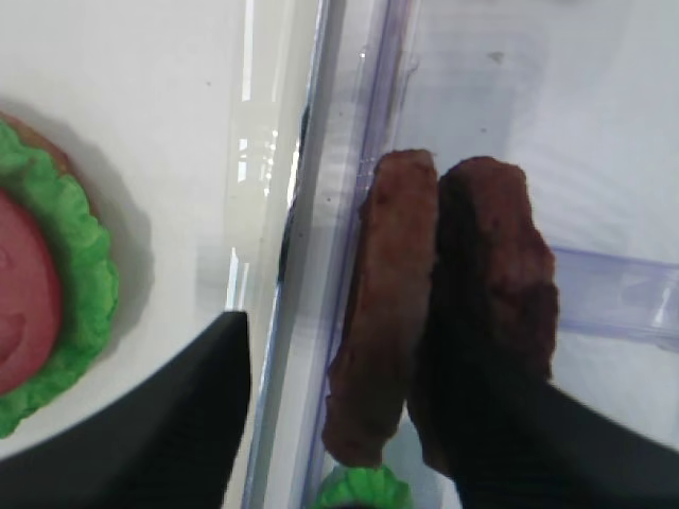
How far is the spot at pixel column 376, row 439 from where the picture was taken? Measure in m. 0.120 m.
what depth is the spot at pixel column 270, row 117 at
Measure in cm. 18.4 cm.
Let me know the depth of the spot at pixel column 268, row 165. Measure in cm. 18.8 cm.
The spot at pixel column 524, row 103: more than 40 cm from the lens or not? Nope.
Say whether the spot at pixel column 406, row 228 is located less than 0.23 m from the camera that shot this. Yep.
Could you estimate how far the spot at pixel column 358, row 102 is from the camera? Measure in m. 0.187 m.
